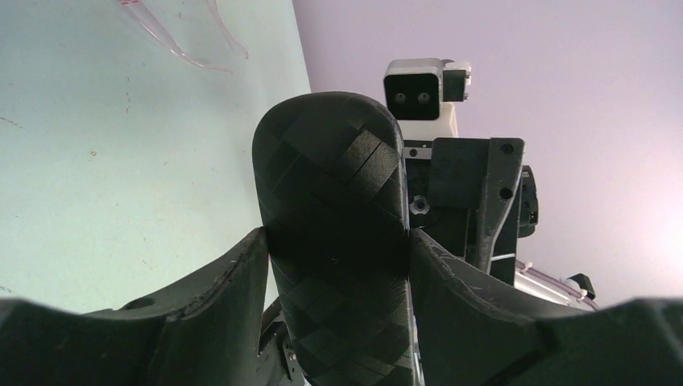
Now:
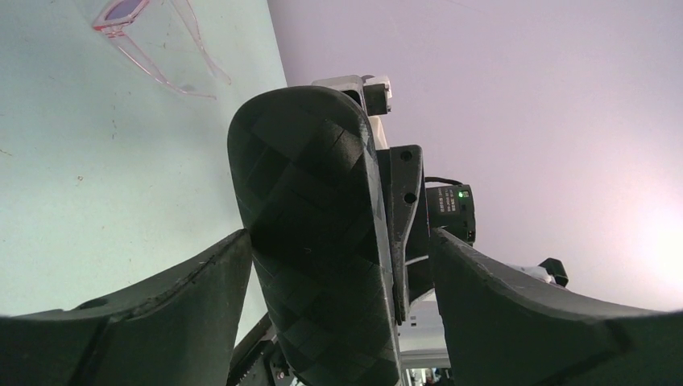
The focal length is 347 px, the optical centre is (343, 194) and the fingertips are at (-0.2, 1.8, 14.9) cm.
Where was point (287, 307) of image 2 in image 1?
[307, 315]
